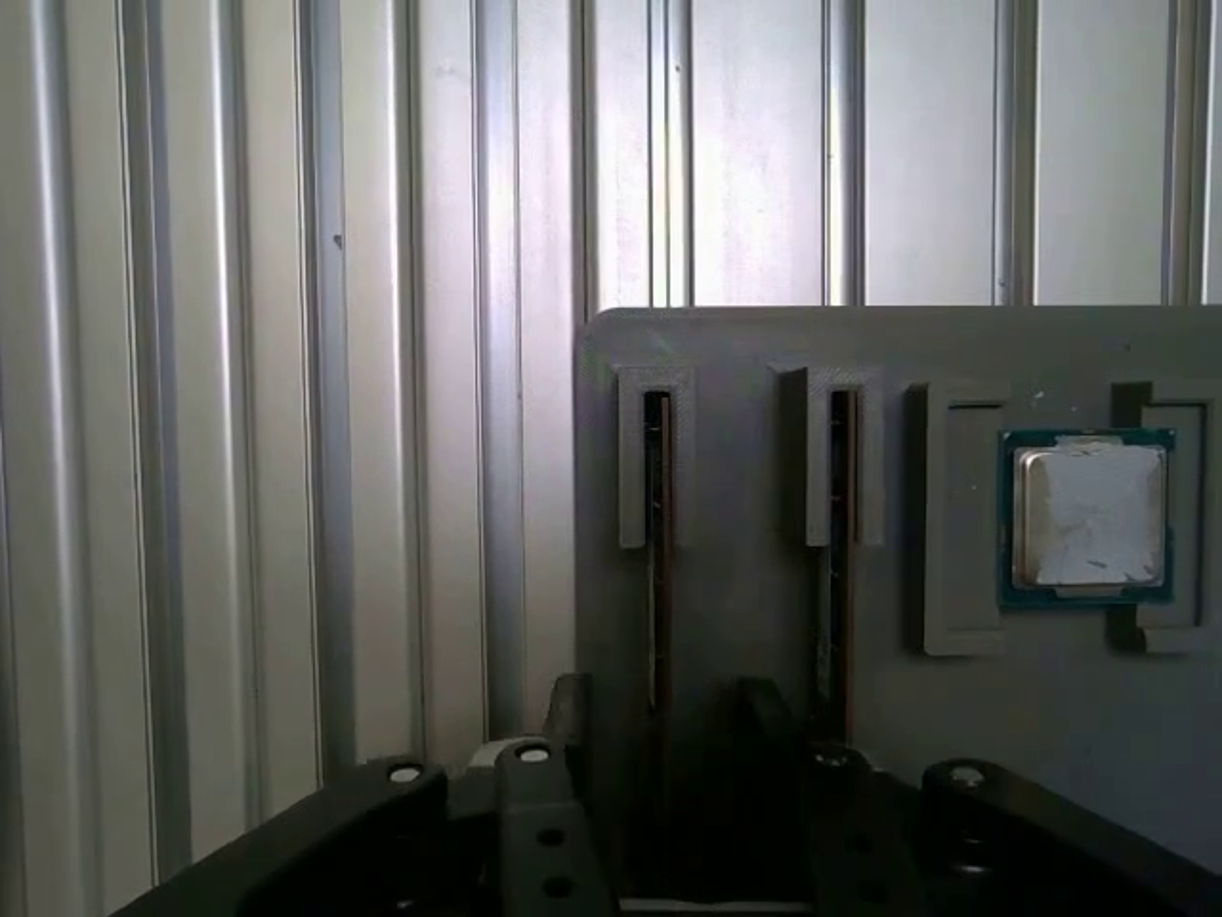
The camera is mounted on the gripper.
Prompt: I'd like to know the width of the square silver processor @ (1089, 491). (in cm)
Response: 3.2 centimeters

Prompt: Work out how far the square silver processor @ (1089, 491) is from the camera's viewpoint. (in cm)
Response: 15.5 centimeters

